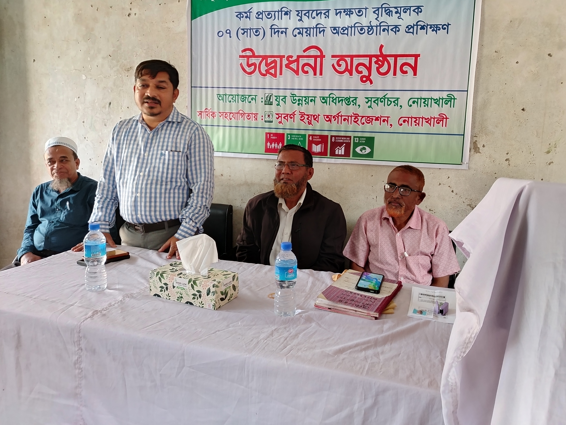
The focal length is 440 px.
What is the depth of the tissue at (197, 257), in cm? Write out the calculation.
Edge pixels: (193, 235), (205, 276)
Real size ~ 13.0 cm
Size in the image = sqrt((205 - 193)**2 + (276 - 235)**2) = 43 px
Distance from the camera = focal length * real size / size in the image = 440 * 13.0 / 43 = 133.0 cm
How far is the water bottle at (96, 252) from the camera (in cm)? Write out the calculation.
Edge pixels: (94, 222), (95, 291)
Real size ~ 22.0 cm
Size in the image = sqrt((95 - 94)**2 + (291 - 222)**2) = 69 px
Distance from the camera = focal length * real size / size in the image = 440 * 22.0 / 69 = 140.3 cm
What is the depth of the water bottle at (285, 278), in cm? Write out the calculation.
Edge pixels: (286, 241), (285, 316)
Real size ~ 21.8 cm
Size in the image = sqrt((286 - 285)**2 + (316 - 241)**2) = 75 px
Distance from the camera = focal length * real size / size in the image = 440 * 21.8 / 75 = 127.9 cm
